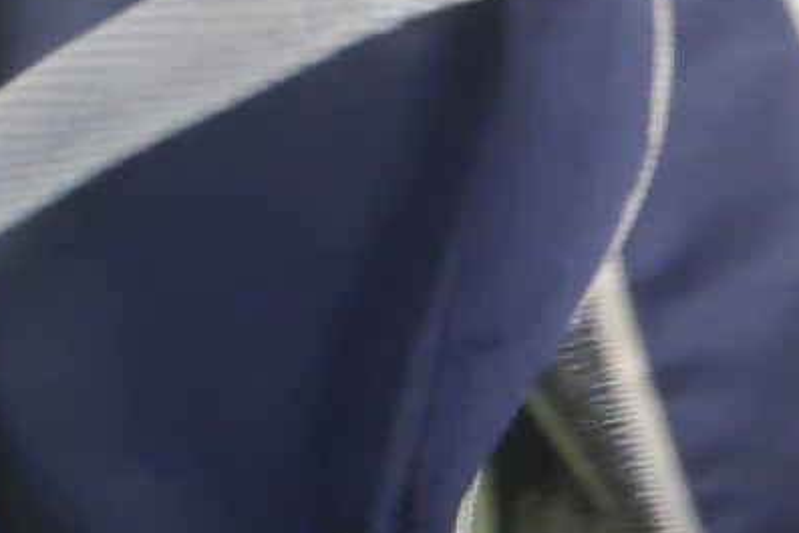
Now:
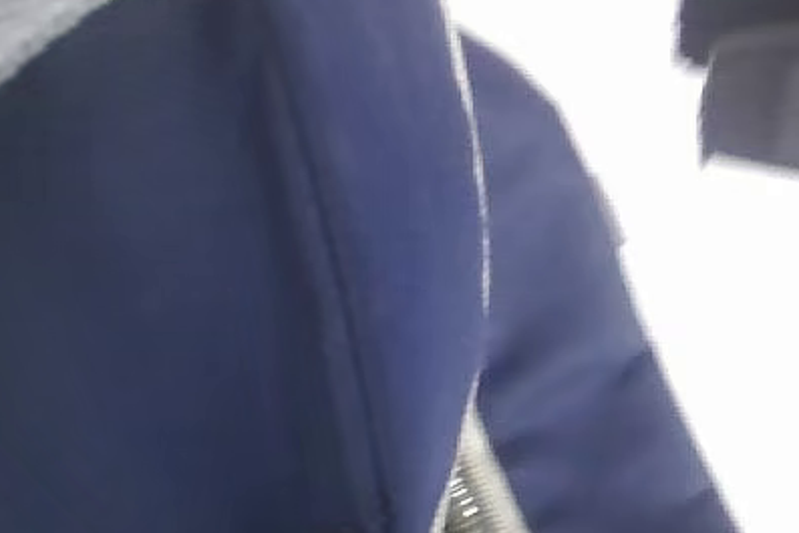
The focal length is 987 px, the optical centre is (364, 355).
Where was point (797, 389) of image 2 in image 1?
out of view
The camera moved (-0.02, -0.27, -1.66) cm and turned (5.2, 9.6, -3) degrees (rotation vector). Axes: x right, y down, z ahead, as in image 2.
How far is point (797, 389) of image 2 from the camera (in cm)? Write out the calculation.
Same point in image 1: out of view, so can't triangulate
Depth by eye ≈ 68.0 cm
